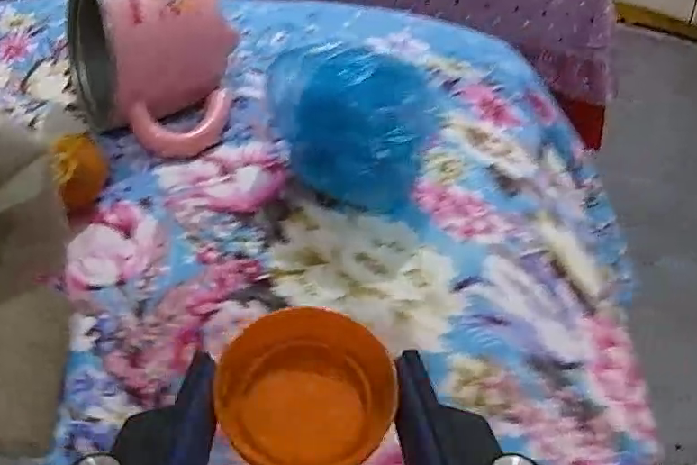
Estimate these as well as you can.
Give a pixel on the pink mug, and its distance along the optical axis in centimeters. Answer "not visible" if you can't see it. <147, 51>, 22.9cm
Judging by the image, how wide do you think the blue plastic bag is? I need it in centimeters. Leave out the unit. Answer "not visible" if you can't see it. 6.3
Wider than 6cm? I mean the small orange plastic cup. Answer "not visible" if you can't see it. No
